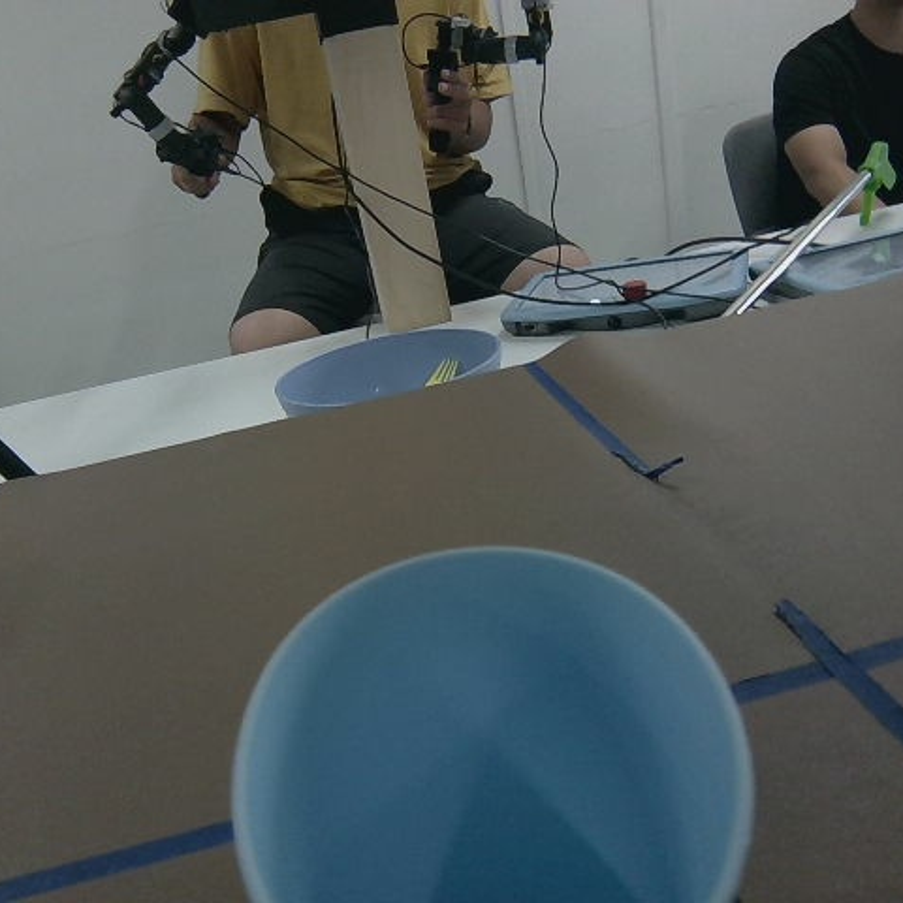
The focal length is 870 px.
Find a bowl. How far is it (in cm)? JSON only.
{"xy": [386, 365], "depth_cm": 82.8}
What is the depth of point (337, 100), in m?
1.133
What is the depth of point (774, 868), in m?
0.228
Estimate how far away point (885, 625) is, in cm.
30.7
